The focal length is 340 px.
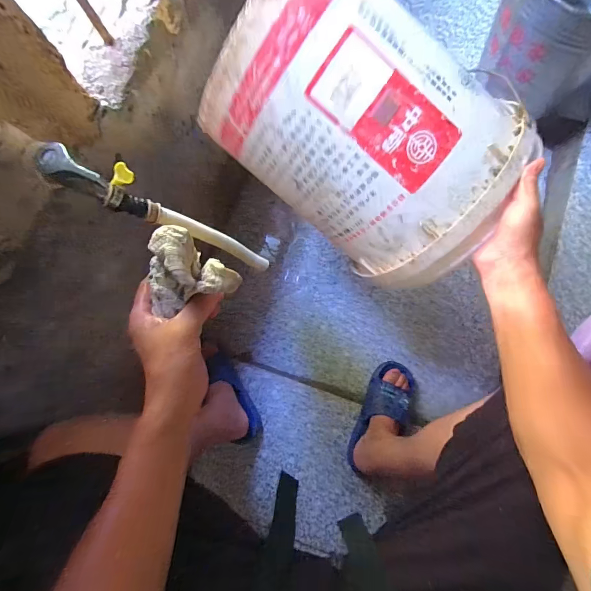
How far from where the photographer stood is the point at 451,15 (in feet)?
2.785

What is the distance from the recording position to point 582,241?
2.478 feet

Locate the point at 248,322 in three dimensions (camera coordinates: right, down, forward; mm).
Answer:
(-119, 69, 857)

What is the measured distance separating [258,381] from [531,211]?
24.38 inches

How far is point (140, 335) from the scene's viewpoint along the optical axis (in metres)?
0.318

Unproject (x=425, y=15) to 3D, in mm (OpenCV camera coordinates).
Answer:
(328, -705, 853)

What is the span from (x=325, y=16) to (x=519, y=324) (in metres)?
0.379

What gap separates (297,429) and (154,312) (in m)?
0.546

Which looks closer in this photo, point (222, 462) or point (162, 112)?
point (162, 112)

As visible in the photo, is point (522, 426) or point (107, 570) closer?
point (107, 570)

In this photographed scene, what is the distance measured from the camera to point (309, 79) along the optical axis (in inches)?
13.99

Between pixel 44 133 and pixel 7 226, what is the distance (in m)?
0.110

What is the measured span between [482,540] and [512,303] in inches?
9.52

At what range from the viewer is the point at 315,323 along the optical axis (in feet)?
2.811

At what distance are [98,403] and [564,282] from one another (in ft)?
3.209

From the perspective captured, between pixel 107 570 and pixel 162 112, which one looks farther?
pixel 162 112

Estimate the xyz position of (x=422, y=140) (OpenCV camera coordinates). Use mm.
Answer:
(141, -173, 377)

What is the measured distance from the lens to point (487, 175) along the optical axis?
1.296ft

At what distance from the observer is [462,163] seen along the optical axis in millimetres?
387

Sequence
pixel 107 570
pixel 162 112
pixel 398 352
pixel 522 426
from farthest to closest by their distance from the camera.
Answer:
pixel 398 352, pixel 162 112, pixel 522 426, pixel 107 570

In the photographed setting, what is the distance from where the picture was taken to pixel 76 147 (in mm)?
420

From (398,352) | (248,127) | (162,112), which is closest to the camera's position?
(248,127)

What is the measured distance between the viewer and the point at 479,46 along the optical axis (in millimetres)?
828
